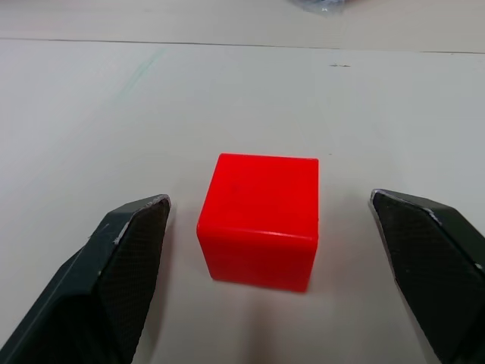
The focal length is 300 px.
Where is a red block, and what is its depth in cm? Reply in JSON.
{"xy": [259, 220], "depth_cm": 7.5}
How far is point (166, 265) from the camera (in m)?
0.098
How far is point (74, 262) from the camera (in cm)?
6.2
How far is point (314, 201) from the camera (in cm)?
7.9
